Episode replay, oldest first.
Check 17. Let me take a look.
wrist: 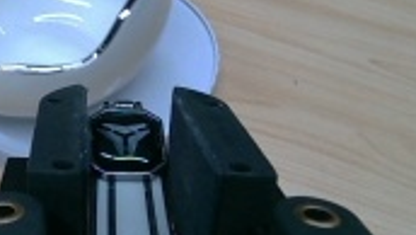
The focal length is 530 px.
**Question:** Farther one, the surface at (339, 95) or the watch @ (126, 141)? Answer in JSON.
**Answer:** {"estimate": "surface at (339, 95)"}

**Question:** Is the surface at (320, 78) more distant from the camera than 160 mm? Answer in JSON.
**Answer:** {"estimate": true}

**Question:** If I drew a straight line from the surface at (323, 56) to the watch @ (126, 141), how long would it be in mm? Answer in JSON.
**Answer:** {"estimate_mm": 245}

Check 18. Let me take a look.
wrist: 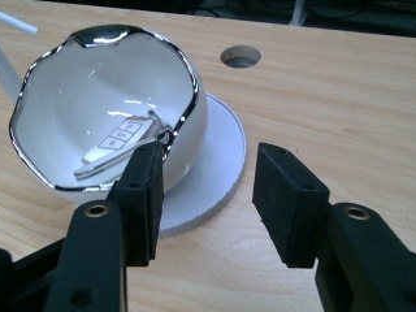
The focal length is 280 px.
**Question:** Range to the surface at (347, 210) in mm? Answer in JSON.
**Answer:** {"estimate_mm": 73}

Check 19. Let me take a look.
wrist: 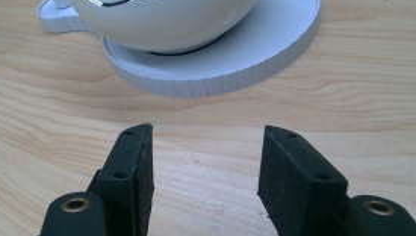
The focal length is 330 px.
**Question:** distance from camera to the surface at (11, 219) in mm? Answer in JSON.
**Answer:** {"estimate_mm": 177}

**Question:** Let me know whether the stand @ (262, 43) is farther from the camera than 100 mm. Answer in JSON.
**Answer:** {"estimate": true}

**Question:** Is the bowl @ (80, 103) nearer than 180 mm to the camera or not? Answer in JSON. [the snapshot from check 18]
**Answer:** {"estimate": false}

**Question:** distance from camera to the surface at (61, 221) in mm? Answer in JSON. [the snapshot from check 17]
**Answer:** {"estimate_mm": 75}

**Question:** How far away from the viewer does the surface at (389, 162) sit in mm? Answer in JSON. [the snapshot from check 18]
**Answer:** {"estimate_mm": 250}

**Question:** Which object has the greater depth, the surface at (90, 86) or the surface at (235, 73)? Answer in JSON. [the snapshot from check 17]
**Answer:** {"estimate": "surface at (235, 73)"}

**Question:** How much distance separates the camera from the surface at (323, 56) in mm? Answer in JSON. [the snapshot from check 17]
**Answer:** {"estimate_mm": 344}

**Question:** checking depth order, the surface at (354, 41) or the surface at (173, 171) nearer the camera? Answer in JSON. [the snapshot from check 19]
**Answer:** {"estimate": "surface at (173, 171)"}

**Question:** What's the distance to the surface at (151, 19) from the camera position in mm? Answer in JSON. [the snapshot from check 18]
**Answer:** {"estimate_mm": 431}

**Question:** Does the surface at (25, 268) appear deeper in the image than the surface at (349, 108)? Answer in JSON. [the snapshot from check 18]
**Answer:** {"estimate": false}

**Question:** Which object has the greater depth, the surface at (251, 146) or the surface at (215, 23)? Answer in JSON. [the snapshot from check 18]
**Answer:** {"estimate": "surface at (215, 23)"}

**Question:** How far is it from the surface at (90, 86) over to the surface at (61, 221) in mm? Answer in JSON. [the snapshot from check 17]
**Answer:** {"estimate_mm": 157}

